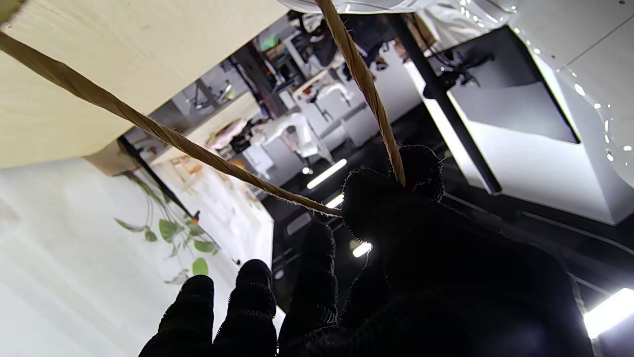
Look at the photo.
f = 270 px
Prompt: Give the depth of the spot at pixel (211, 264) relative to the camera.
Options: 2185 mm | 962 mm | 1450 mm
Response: 962 mm

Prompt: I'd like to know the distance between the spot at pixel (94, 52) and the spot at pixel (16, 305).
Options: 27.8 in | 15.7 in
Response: 15.7 in

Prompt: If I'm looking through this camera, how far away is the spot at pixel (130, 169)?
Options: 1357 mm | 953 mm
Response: 953 mm

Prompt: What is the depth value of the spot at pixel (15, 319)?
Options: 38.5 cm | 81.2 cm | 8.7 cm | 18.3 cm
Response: 38.5 cm

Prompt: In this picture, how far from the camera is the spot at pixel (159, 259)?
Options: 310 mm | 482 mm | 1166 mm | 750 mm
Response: 750 mm

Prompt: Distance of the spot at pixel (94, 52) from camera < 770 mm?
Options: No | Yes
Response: Yes

